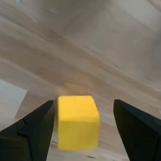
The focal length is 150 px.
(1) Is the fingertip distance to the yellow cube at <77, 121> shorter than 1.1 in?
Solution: yes
